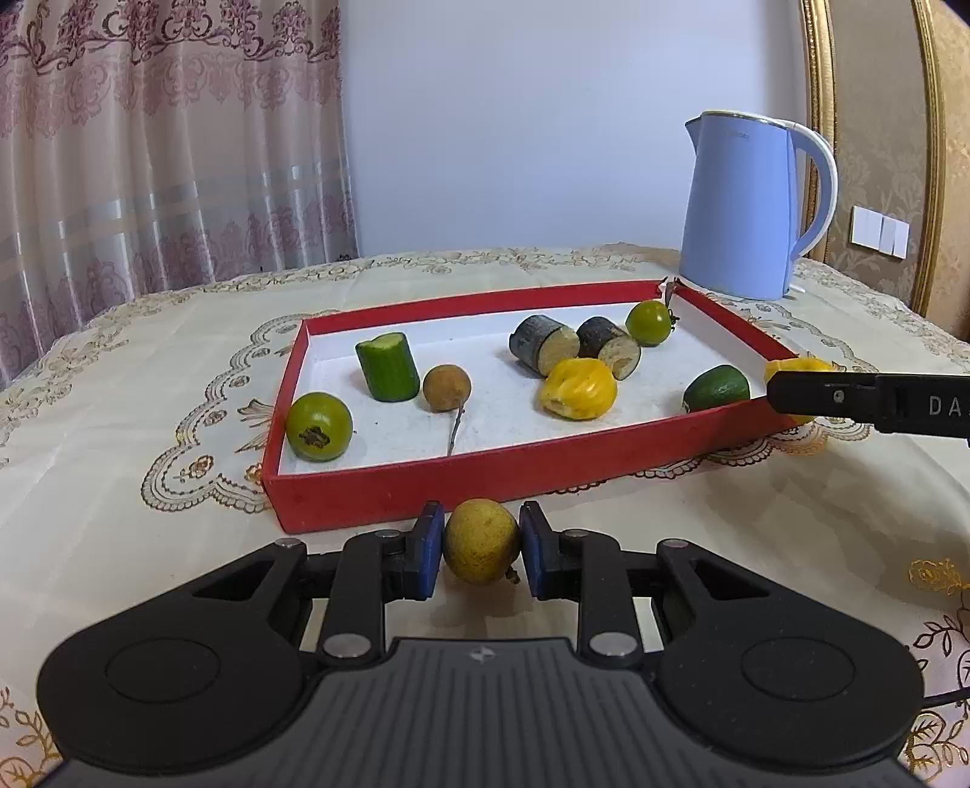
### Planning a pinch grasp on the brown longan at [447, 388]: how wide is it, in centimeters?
2.9 centimeters

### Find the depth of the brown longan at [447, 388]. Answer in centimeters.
25.3 centimeters

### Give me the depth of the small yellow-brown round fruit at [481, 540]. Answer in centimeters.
13.0 centimeters

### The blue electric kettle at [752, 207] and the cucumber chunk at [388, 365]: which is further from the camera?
The blue electric kettle

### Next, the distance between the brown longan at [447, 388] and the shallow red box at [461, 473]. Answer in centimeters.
7.9 centimeters

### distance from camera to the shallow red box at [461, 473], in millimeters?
183 millimeters

